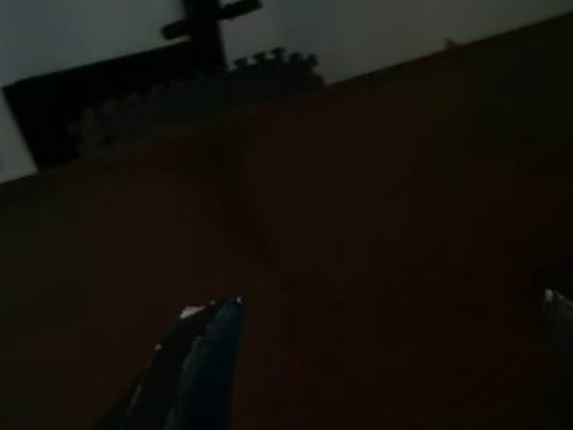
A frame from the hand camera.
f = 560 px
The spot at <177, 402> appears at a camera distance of 78 mm.
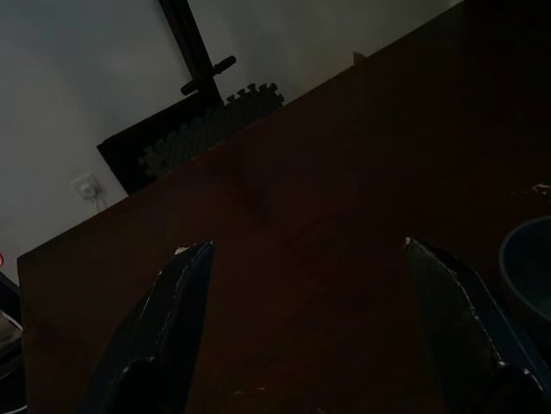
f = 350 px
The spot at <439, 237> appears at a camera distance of 330 mm.
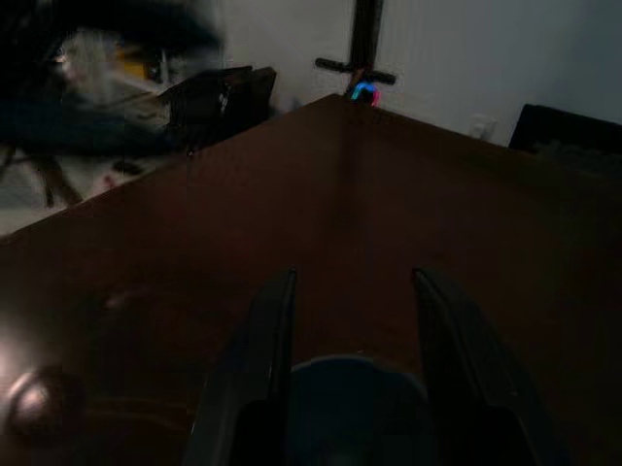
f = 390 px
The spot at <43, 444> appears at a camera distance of 218 mm.
